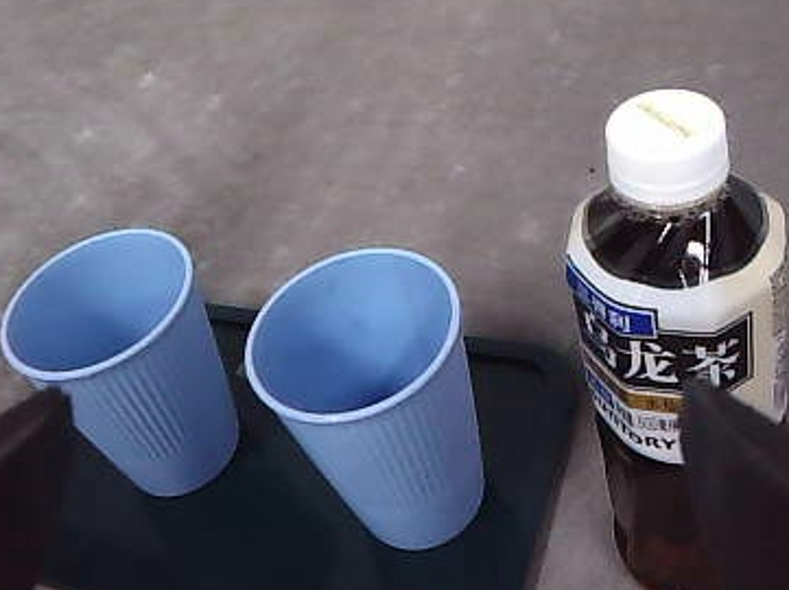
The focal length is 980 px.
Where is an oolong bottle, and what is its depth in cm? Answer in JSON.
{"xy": [674, 344], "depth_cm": 26.7}
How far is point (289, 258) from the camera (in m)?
0.559
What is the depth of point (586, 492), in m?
0.409
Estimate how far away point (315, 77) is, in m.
0.694
